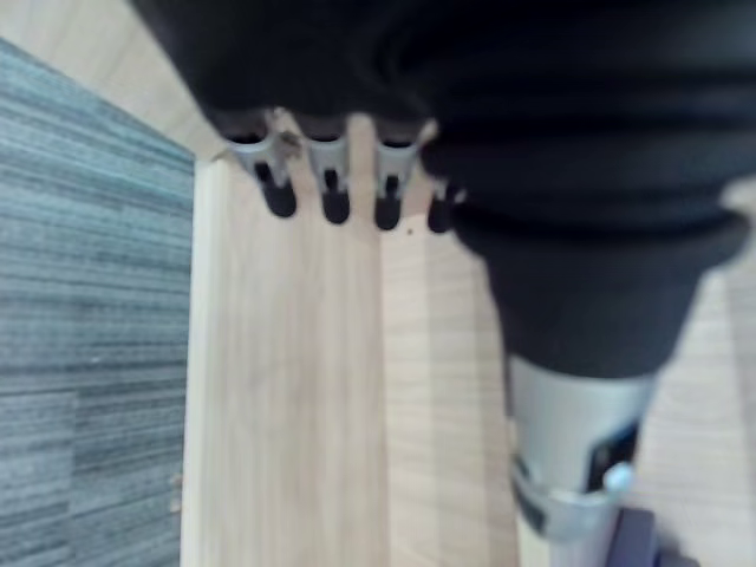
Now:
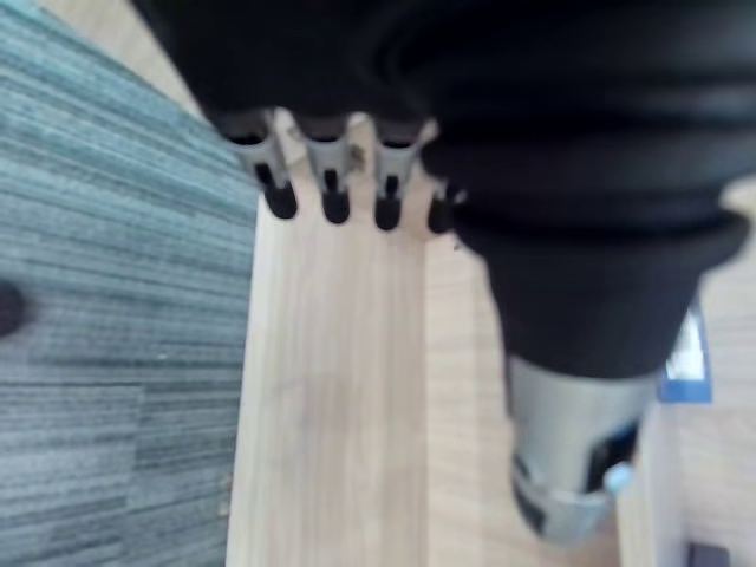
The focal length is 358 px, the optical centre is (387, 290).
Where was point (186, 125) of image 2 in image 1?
[106, 112]
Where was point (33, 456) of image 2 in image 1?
out of view
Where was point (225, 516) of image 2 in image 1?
[176, 512]
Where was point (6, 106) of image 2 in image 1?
out of view
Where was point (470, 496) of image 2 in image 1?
[427, 472]
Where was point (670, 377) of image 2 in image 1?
hidden
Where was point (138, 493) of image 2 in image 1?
[81, 497]
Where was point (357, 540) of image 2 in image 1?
[315, 523]
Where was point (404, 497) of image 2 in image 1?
[364, 478]
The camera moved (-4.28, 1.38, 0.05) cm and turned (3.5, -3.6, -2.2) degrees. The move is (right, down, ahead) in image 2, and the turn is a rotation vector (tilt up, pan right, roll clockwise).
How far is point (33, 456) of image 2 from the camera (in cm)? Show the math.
Match in image 1: out of view, so can't triangulate
Estimated depth ≈ 31.8 cm
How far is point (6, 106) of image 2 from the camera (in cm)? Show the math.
Match in image 1: out of view, so can't triangulate
Estimated depth ≈ 33.1 cm
